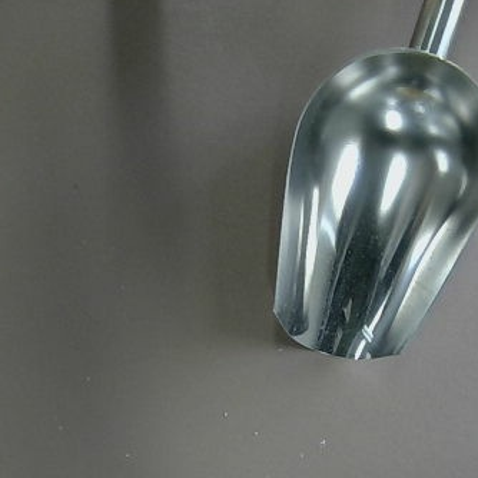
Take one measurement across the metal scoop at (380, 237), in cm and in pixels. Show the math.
True size ≈ 15.8 cm
Endpoints: (361, 358), (416, 25)
Apparent size = √((416 - 361)² + (358 - 25)²) = 338 px
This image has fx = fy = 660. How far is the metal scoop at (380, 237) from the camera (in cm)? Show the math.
Depth = focal length × true size / apparent size = 660 × 15.8 / 338 = 30.9 cm
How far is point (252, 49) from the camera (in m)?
0.338
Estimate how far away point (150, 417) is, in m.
0.340
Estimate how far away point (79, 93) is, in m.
0.331
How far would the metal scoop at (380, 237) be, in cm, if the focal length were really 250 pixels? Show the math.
Depth = focal length × true size / apparent size = 250 × 15.8 / 338 = 11.7 cm
